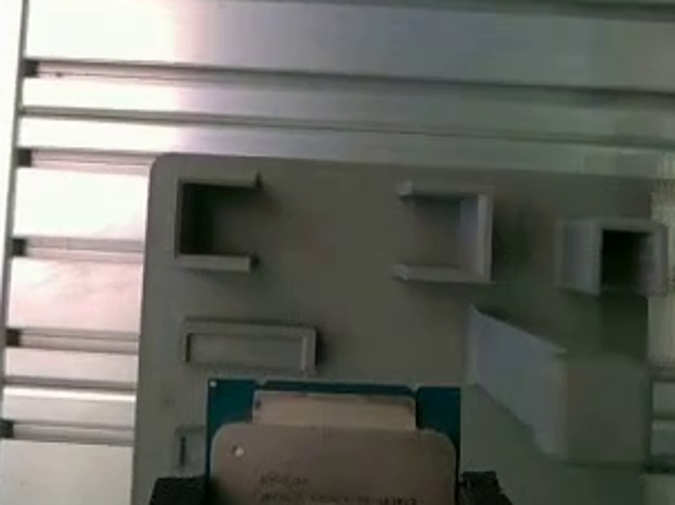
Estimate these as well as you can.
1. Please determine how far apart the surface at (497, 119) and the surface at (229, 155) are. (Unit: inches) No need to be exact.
approximately 5 in
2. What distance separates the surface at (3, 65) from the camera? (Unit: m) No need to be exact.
approximately 0.38 m
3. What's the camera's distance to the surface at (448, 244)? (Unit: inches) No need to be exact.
approximately 15 in
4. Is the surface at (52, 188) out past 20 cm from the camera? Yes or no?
yes
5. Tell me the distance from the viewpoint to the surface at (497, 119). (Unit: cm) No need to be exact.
approximately 40 cm
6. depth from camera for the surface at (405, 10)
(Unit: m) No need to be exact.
approximately 0.39 m
